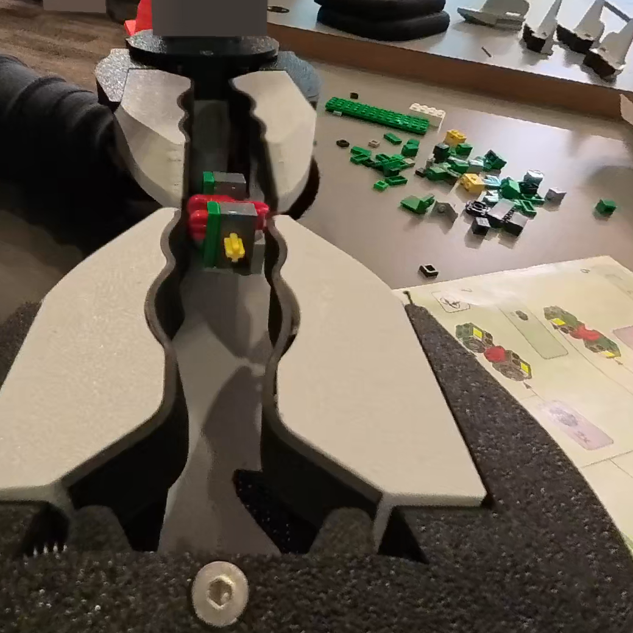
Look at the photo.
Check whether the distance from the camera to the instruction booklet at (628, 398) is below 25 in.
yes
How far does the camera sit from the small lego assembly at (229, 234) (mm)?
124 mm
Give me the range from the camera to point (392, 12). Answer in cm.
56.4 cm
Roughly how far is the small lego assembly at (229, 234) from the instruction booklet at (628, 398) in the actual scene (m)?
0.223 m
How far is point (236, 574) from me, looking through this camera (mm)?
55 mm
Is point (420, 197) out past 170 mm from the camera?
yes
